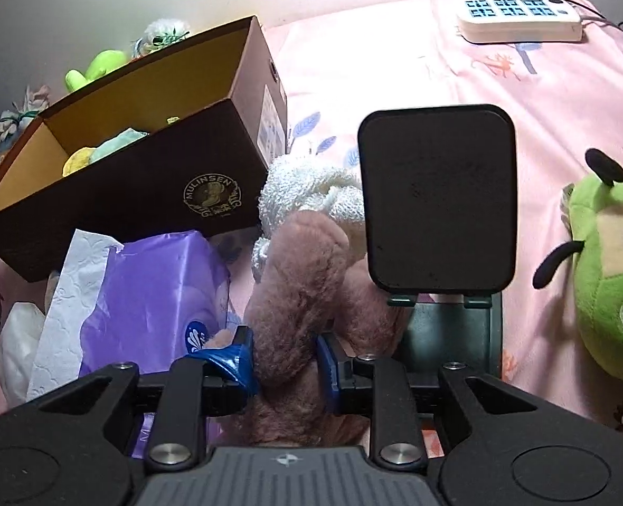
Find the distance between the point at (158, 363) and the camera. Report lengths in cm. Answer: 18.9
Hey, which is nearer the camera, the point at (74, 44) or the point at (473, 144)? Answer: point at (473, 144)
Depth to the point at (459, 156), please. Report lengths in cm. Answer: 15.8
